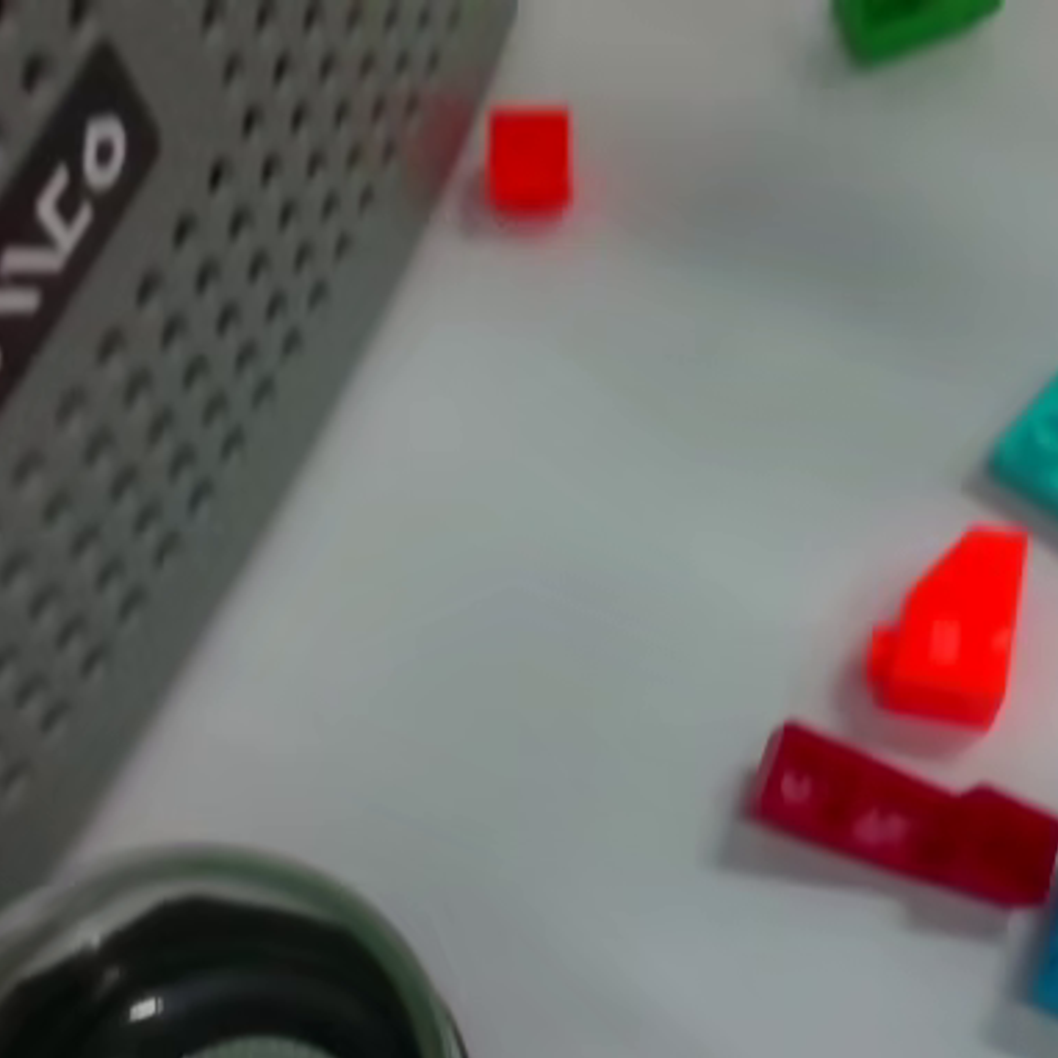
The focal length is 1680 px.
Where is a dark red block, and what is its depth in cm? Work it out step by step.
Position in the image: (904, 810)
Opposite edges: (758, 769), (1053, 866)
Size in pixels = sqrt((1053 - 758)**2 + (866 - 769)**2) = 311 px
Real size ~ 4.9 cm
Depth = focal length * real size / size in pixels = 1680 * 4.9 / 311 = 26.5 cm
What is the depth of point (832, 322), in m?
0.321
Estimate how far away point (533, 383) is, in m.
0.317
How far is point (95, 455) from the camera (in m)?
0.233
